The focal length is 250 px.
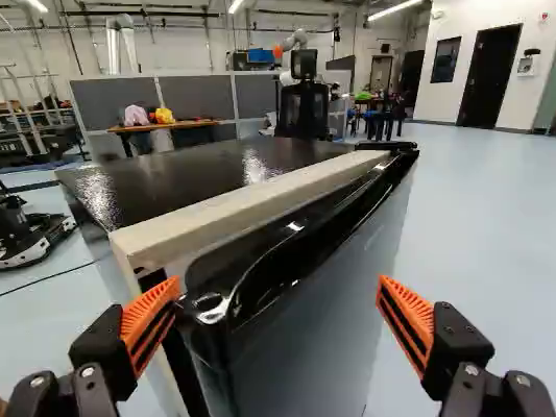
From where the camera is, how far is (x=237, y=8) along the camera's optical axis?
6029 mm

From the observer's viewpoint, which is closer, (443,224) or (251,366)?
(251,366)

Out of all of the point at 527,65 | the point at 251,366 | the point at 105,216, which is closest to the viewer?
the point at 251,366

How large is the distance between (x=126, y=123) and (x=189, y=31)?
4863 millimetres

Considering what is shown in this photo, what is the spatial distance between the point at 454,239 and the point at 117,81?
3.259 metres

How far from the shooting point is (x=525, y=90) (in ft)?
15.974

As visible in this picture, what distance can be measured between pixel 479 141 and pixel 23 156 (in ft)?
25.930

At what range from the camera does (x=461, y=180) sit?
107.44 inches

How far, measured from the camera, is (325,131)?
6.825 ft

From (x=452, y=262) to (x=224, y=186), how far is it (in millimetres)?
1587

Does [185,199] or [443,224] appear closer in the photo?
[185,199]

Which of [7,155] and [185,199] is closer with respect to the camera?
[185,199]

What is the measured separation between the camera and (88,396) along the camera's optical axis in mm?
89

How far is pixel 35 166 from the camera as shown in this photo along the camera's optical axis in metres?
4.056

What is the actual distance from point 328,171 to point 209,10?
293.30 inches

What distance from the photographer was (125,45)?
2.675 m

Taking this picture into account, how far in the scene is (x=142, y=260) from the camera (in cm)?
17.5

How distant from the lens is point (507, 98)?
515.5 centimetres

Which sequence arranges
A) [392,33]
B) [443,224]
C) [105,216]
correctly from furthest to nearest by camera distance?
[392,33] > [443,224] > [105,216]

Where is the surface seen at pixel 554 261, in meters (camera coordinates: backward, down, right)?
(-1.375, 0.302, 1.591)

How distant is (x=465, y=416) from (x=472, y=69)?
7673mm

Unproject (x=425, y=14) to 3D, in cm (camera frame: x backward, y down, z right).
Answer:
(-647.9, -485.5, 367.8)

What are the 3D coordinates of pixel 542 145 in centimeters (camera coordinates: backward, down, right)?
(-430.6, -109.6, 460.6)
